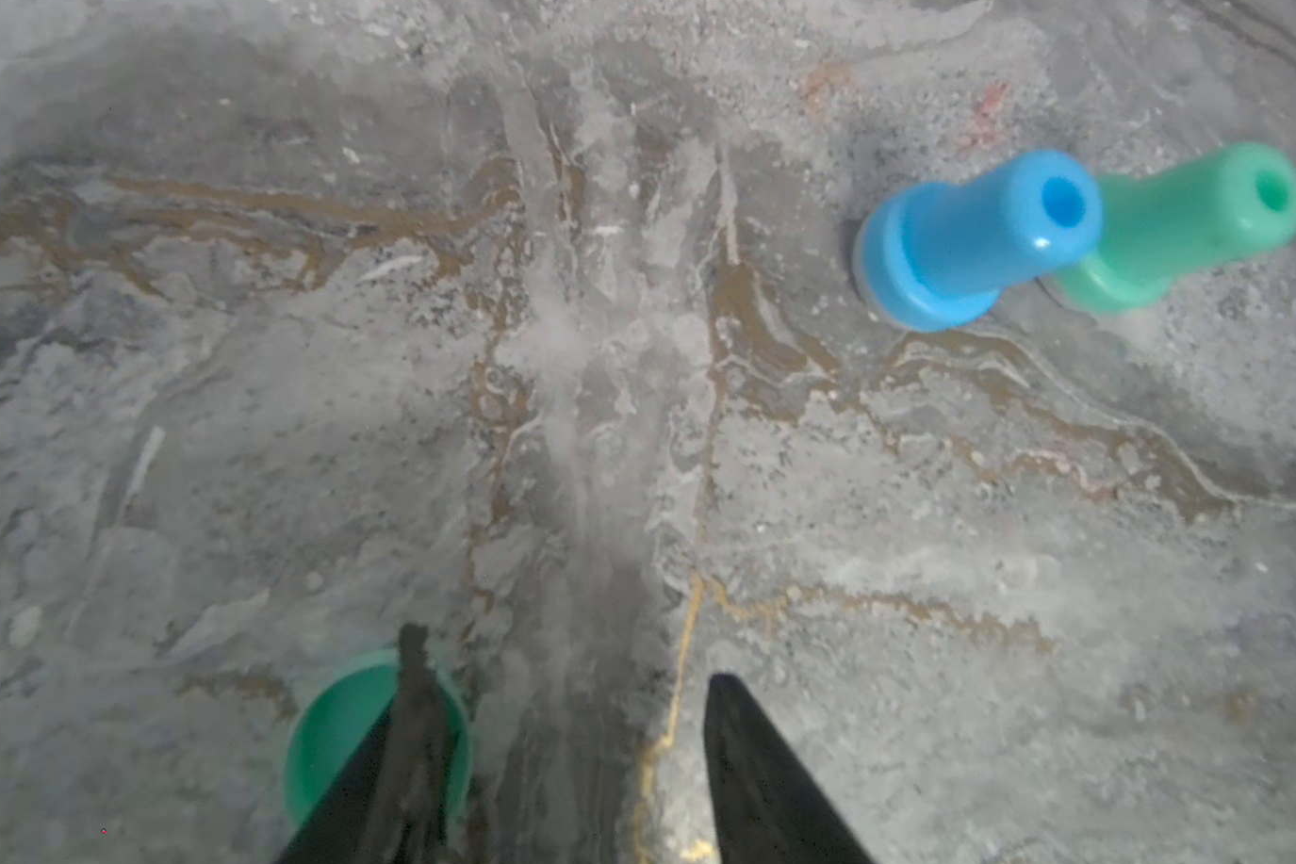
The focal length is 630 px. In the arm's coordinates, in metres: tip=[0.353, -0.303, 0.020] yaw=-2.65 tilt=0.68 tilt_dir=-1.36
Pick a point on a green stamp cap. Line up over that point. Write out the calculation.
Green stamp cap: pixel (330, 741)
Going straight down, the gripper lands at: (566, 695)
Error right in the image ≈ -0.035 m
Error up in the image ≈ -0.003 m
Image right, in the arm's axes = (cos(yaw), sin(yaw)) = (cos(-2.65), sin(-2.65)) = (-0.882, -0.472)
Image up, in the arm's axes = (-sin(yaw), cos(yaw)) = (0.472, -0.882)
Move = error right × image right + error up × image up = -0.035 × (-0.882, -0.472) + (-0.003) × (0.472, -0.882) = (0.029, 0.019) m
Goal = tip + move = (0.353, -0.303) + (0.029, 0.019) = (0.382, -0.284) m
Distance to move = √(0.029² + 0.019²) = 0.035 m
Lined up to begin with (within 0.02 m)? 0.035 ≥ 0.02, so no
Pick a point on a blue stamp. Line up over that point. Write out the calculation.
Blue stamp: pixel (957, 253)
Going straight down, the gripper lands at: (566, 695)
Error right in the image ≈ 0.063 m
Error up in the image ≈ 0.066 m
Image right, in the arm's axes = (cos(yaw), sin(yaw)) = (cos(-2.65), sin(-2.65)) = (-0.882, -0.472)
Image up, in the arm's axes = (-sin(yaw), cos(yaw)) = (0.472, -0.882)
Move = error right × image right + error up × image up = 0.063 × (-0.882, -0.472) + 0.066 × (0.472, -0.882) = (-0.024, -0.088) m
Goal = tip + move = (0.353, -0.303) + (-0.024, -0.088) = (0.329, -0.391) m
Distance to move = √((-0.024)² + (-0.088)²) = 0.091 m
Lined up to begin with (within 0.02 m)? 0.091 ≥ 0.02, so no
